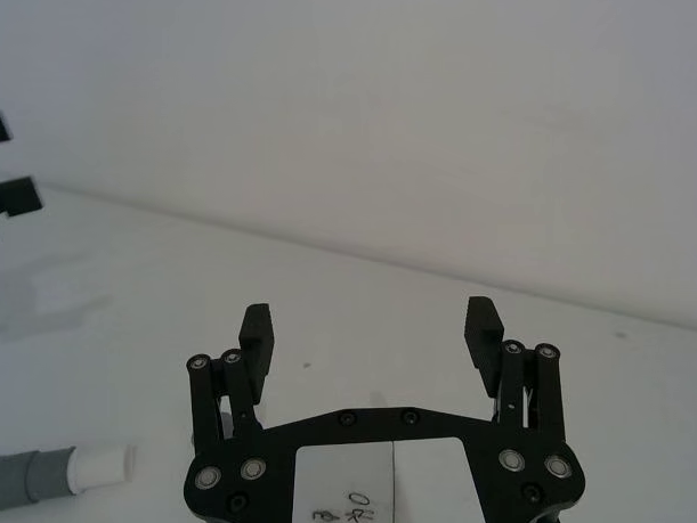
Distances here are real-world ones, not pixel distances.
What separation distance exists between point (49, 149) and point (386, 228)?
41.6 centimetres

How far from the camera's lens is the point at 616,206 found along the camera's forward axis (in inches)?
13.97

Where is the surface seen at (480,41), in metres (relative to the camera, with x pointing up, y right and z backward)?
(0.162, 0.097, -0.325)

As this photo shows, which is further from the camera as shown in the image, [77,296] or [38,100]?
[38,100]

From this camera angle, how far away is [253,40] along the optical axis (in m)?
0.381

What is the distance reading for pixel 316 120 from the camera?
15.88 inches

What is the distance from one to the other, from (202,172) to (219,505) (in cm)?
42.9

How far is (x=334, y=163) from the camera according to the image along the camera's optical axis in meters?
0.423

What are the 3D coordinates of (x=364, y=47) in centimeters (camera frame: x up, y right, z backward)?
(17.1, 1.3, -35.5)

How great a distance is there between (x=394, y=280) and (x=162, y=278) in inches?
8.44

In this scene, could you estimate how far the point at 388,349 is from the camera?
0.356 meters

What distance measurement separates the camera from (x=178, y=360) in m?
0.332

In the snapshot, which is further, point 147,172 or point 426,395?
point 147,172

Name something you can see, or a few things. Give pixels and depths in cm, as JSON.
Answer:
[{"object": "white stub", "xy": [102, 465], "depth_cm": 24.1}]

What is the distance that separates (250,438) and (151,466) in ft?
0.638

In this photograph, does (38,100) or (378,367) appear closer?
(378,367)

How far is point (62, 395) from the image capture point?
0.301 m

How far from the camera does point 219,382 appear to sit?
14.4 centimetres
